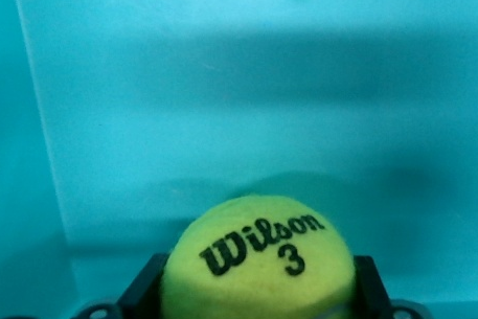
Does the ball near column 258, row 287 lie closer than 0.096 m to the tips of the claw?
Yes
